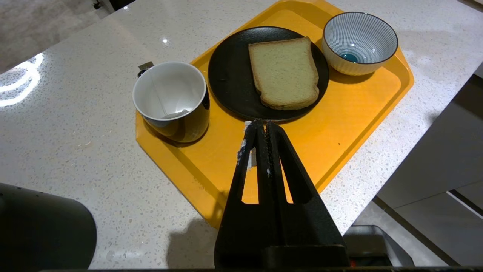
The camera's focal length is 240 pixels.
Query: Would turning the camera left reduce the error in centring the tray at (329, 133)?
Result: no
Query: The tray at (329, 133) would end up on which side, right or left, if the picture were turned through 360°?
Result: right
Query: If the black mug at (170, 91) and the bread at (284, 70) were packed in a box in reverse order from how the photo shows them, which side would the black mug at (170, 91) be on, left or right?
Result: right
